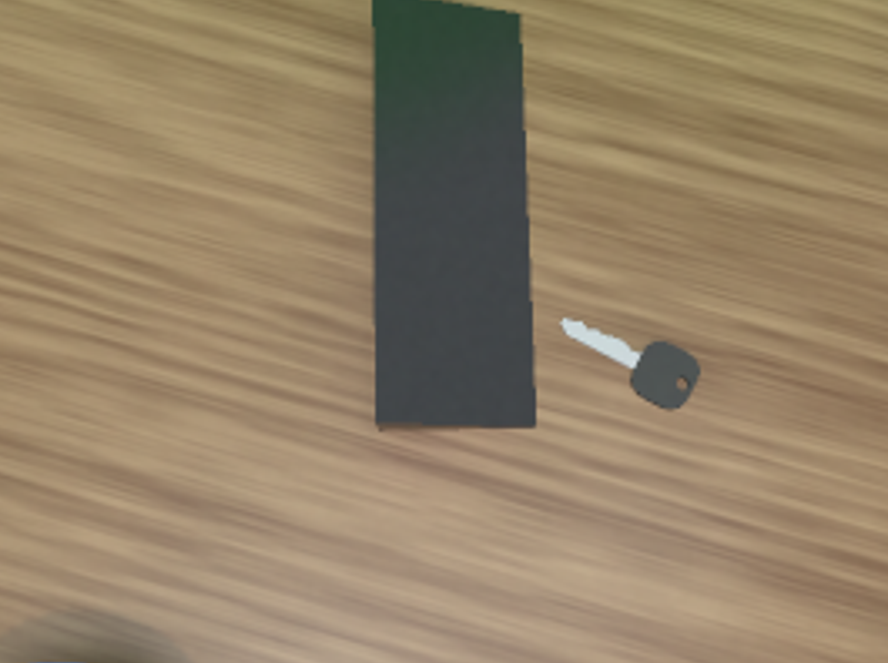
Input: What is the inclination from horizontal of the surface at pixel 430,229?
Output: 22 deg
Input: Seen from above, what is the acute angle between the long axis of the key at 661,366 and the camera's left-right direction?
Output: 29 deg
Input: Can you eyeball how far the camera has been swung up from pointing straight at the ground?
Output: 11 deg
